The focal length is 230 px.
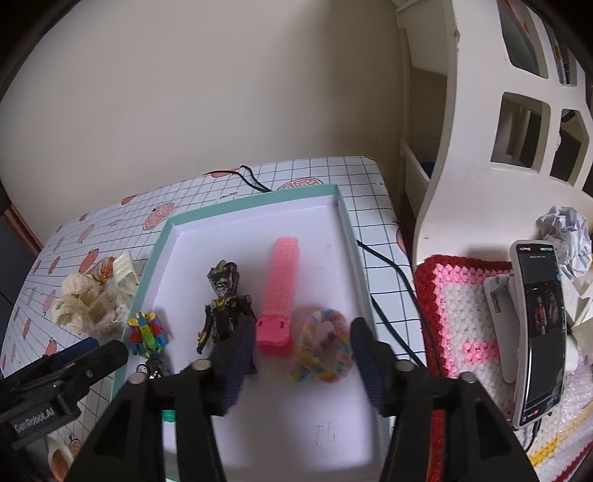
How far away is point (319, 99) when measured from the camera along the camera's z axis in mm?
340

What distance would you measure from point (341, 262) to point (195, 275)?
0.159 meters

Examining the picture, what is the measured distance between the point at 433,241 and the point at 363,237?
2.97 inches

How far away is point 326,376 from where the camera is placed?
0.131m

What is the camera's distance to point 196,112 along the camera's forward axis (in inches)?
14.13

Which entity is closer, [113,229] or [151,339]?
[151,339]

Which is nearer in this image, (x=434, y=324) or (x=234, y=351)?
(x=234, y=351)

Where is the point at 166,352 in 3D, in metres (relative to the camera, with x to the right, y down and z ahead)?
(-0.131, 0.088, 0.181)

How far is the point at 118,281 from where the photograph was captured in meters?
0.194

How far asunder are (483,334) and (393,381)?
167 millimetres

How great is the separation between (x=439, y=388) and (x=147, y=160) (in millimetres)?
653

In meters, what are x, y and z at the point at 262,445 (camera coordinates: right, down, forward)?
(-0.028, 0.134, 0.125)

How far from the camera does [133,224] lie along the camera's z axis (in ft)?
1.152

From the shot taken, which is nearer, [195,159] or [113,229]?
[113,229]

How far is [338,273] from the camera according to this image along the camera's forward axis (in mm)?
208

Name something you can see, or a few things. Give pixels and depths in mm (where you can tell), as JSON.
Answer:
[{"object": "pink comb", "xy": [281, 289], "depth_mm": 178}, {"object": "rainbow scrunchie", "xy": [326, 348], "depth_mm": 140}, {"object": "cream hair clip", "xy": [125, 274], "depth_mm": 198}, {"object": "phone", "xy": [541, 330]}, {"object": "white shelf", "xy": [482, 148]}, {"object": "black cable", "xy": [396, 266]}]

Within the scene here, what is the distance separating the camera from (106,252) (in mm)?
315

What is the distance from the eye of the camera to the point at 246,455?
0.394 ft
